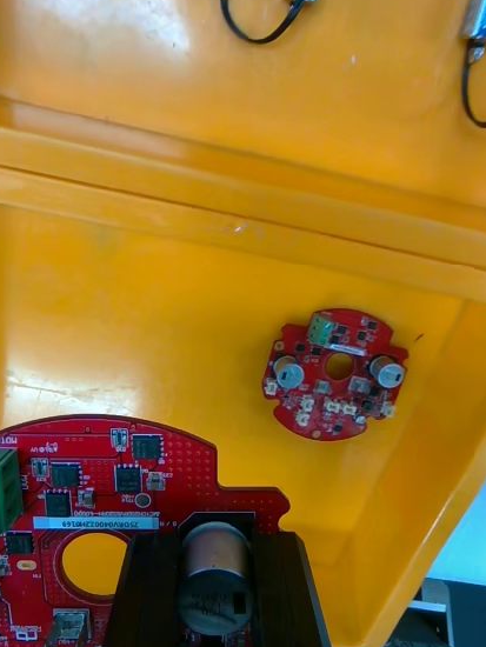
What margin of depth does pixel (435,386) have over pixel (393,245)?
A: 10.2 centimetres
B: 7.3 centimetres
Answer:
A
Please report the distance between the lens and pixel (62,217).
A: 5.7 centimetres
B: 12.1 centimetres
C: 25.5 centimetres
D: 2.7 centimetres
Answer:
C
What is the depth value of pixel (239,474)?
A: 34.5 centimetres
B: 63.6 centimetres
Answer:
A
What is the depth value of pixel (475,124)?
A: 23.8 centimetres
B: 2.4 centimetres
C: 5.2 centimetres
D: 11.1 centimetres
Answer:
A
